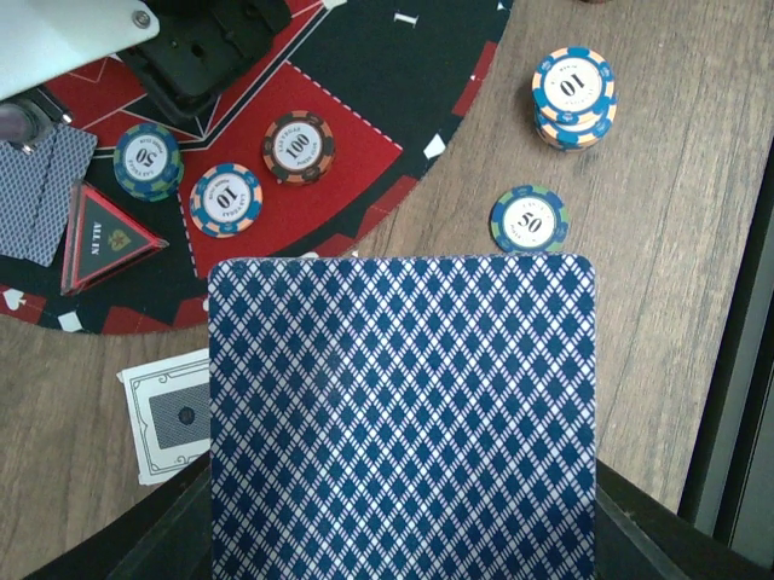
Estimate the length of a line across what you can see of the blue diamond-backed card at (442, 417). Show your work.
Real size ~ 5.7 cm
Edge pixels: (212, 417), (594, 417)
Apparent size = 594 - 212 = 382 px
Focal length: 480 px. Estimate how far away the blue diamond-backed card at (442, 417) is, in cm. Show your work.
Depth = focal length * real size / apparent size = 480 * 5.7 / 382 = 7.2 cm
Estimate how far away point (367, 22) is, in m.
0.267
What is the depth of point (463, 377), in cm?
7.0
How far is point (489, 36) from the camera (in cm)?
25.8
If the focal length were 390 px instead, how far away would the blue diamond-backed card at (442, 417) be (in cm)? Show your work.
Depth = focal length * real size / apparent size = 390 * 5.7 / 382 = 5.8 cm
